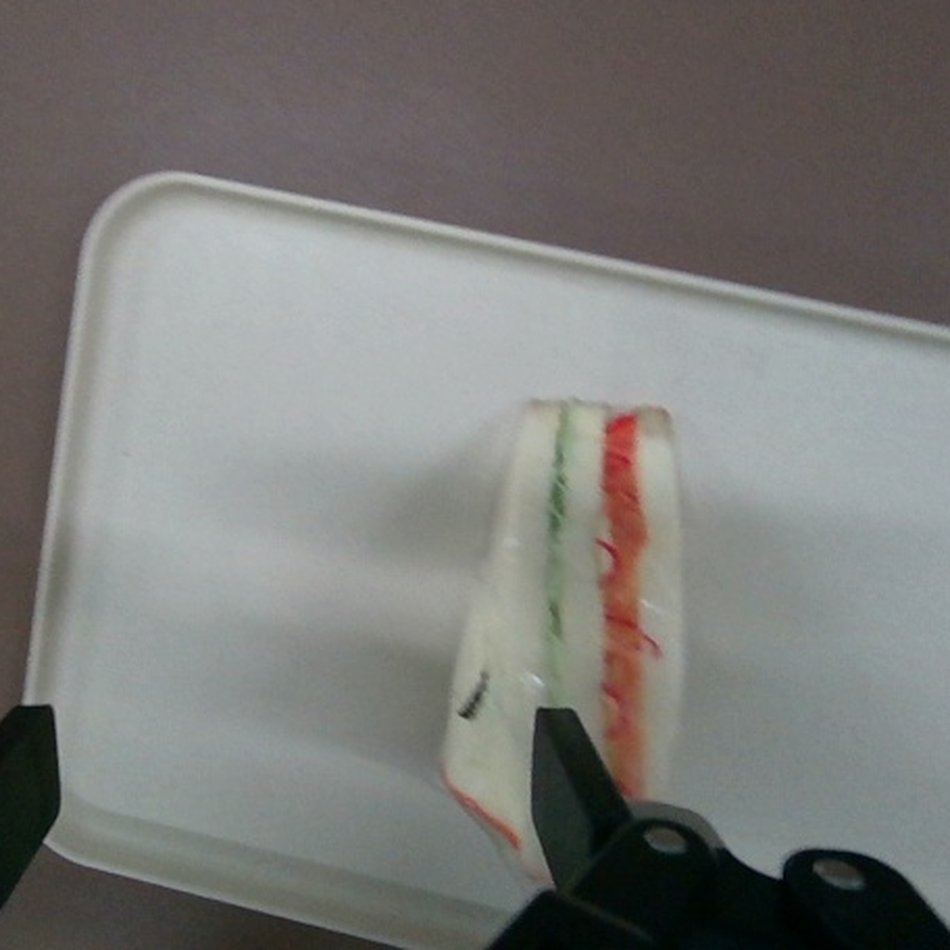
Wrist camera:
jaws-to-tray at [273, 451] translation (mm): left 19, up 34 and forward 137
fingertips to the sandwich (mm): 102
